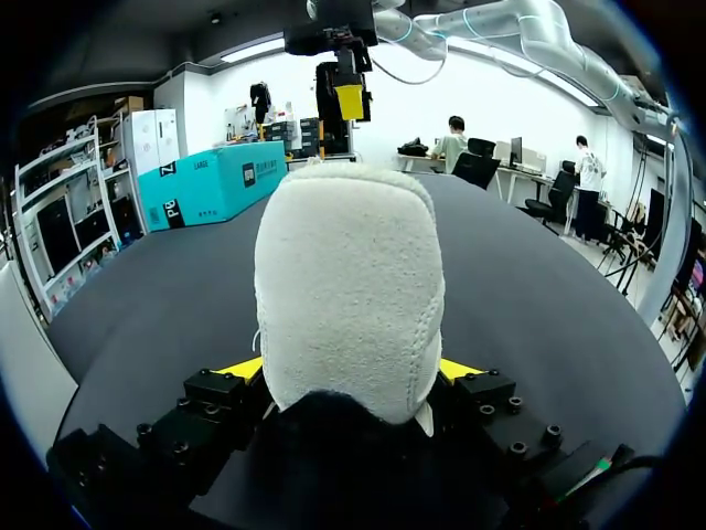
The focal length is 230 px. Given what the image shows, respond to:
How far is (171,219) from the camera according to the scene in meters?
0.423

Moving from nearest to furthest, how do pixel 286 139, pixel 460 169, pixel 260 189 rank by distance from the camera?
pixel 260 189 → pixel 460 169 → pixel 286 139

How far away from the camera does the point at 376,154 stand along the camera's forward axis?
9.194ft

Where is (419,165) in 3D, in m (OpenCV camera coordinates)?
(0.863, -1.322, 2.618)

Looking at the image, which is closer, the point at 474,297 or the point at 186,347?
the point at 186,347

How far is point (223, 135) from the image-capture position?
9.102 feet

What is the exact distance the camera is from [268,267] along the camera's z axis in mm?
64

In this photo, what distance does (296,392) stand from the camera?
6.8 cm

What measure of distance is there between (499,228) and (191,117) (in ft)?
12.386

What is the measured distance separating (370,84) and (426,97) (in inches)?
29.94

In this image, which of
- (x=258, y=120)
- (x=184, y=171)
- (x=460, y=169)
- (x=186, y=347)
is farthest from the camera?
(x=258, y=120)

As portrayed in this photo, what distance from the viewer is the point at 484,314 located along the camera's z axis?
17.7 cm

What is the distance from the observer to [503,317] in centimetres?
17.1

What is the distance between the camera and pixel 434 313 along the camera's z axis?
0.206 feet

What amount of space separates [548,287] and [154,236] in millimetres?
735

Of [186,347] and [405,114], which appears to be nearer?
[186,347]

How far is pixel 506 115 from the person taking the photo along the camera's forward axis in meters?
2.247

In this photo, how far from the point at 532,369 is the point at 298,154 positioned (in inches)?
118.51

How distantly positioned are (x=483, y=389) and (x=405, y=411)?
27 millimetres

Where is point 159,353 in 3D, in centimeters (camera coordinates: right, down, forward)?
(-16.4, 7.1, 13.9)

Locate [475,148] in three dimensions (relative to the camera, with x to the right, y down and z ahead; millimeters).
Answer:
(1099, -1072, 1626)

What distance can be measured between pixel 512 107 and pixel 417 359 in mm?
3982

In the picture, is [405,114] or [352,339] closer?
[352,339]
